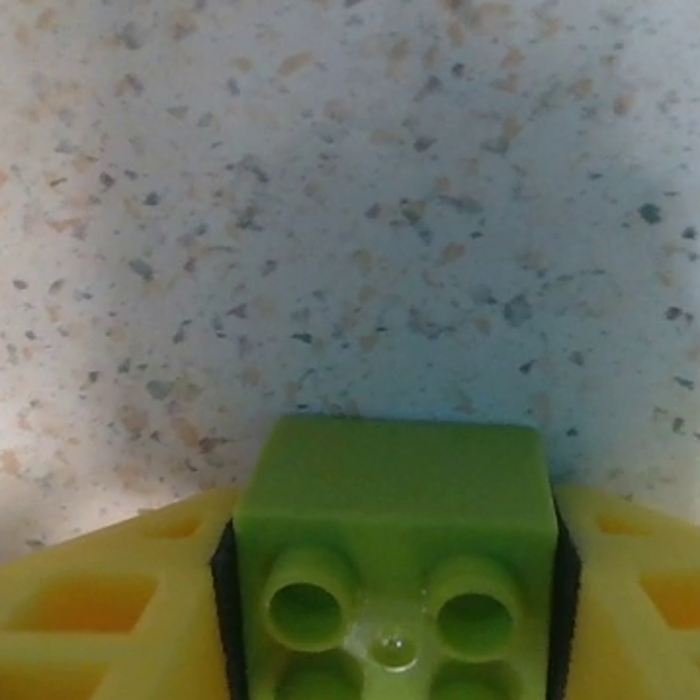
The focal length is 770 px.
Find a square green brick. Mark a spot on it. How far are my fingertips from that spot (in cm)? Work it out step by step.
Where the fingertips would meet: pixel (395, 528), depth: about 9.3 cm
Square green brick: pixel (395, 540), depth: about 7.5 cm
Ahead = object depth - fingertip depth = 7.5 - 9.3 = -1.8 cm
Right of the fingertips: about 0.0 cm
Down from the fingertips: about -0.5 cm
Distance = sqrt(ahead^2 + right^2 + down^2) = sqrt((-1.8)^2 + 0.0^2 + (-0.5)^2) = 1.9 cm
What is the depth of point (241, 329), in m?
0.09
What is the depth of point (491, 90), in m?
0.08
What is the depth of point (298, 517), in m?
0.08
